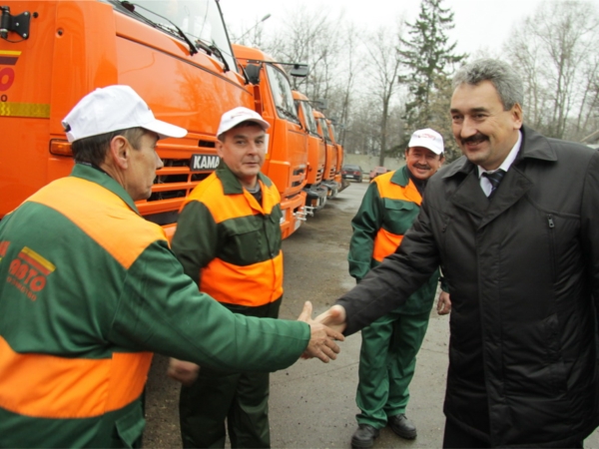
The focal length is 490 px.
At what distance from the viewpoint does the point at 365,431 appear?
11.1 ft

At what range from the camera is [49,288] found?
134 centimetres

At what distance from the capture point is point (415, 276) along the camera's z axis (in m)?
2.50

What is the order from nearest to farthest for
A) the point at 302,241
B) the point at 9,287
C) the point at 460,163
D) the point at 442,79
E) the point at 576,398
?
the point at 9,287
the point at 576,398
the point at 460,163
the point at 302,241
the point at 442,79

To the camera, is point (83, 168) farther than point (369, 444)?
No

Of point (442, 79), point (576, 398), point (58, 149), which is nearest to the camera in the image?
point (576, 398)

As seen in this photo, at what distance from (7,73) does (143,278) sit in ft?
7.33

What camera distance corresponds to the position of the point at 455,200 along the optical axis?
84.2 inches

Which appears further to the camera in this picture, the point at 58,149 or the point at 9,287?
the point at 58,149

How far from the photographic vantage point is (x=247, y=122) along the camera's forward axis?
9.50ft

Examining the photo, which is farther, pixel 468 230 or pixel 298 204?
pixel 298 204

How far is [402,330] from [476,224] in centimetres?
171

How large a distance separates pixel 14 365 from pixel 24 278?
0.79 ft

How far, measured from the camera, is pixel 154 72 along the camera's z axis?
337 cm

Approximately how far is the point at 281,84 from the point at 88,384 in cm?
672

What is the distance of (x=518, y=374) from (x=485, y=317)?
0.81ft

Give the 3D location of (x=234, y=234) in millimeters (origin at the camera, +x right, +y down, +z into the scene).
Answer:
(-352, 56, 2621)

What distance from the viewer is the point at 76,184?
1.50 m

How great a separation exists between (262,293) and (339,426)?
4.97 feet

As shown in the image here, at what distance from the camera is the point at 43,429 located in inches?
53.6

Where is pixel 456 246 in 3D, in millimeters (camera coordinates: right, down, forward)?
(677, 97, 2100)

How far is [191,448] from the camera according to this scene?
276cm

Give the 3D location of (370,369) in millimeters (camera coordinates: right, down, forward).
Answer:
(509, 1036, 3477)
